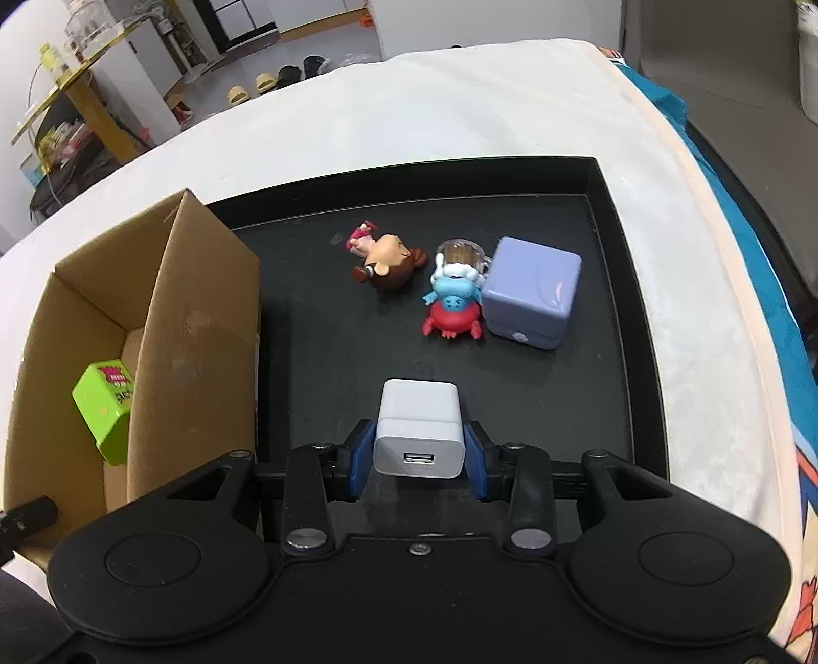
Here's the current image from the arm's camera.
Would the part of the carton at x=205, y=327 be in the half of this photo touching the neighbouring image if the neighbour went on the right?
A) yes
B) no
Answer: B) no
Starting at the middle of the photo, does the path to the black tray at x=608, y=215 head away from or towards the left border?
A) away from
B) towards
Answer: A) away from
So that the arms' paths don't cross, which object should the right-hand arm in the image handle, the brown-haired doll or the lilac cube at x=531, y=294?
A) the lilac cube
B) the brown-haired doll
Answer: A) the lilac cube
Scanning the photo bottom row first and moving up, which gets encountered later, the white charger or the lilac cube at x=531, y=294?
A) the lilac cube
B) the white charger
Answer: A) the lilac cube
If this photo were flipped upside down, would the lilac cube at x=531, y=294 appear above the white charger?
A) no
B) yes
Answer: A) no
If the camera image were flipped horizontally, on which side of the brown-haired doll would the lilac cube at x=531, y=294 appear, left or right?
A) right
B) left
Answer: B) left
